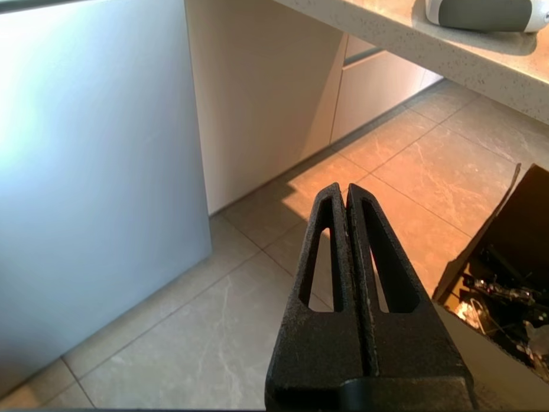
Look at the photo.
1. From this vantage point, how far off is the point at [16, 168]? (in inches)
25.8 in
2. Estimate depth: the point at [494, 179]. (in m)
1.534 m
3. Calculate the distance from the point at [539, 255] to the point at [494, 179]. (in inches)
23.7 in
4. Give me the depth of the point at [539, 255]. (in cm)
101.7 cm
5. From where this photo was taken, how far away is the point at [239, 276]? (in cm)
117.5 cm
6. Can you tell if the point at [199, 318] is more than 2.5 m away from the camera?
no
